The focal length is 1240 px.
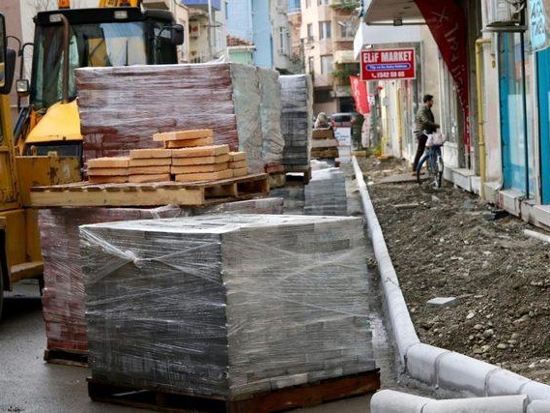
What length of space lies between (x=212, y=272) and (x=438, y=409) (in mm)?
2027

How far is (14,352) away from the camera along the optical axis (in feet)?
33.8

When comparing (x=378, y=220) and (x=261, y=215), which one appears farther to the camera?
(x=378, y=220)

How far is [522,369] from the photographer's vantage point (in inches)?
303

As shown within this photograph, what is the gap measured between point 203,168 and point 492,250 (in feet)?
15.4

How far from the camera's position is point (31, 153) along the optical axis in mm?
14705

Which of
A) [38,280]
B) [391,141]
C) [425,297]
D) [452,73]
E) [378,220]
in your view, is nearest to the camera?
[425,297]

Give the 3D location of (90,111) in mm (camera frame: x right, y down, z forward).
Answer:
(-1639, -841, 10957)

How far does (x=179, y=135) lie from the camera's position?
9909 millimetres

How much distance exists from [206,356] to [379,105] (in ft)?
213

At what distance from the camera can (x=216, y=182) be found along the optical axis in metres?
9.45

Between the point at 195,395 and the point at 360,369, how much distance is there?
1.15 metres

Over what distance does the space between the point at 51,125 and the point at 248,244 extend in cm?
789

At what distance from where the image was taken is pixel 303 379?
763 cm

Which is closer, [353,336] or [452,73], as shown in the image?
[353,336]

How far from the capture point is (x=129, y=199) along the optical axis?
30.8 ft

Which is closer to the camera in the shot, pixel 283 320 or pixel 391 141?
pixel 283 320

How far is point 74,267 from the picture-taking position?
943 centimetres

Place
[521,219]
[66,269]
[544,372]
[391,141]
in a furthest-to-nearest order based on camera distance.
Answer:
[391,141]
[521,219]
[66,269]
[544,372]

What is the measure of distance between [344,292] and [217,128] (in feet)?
10.8

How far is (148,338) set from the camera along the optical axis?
776 cm

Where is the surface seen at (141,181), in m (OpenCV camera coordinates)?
(-1.07, -0.20, 9.86)

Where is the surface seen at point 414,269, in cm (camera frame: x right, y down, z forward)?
(149, 67, 1325)
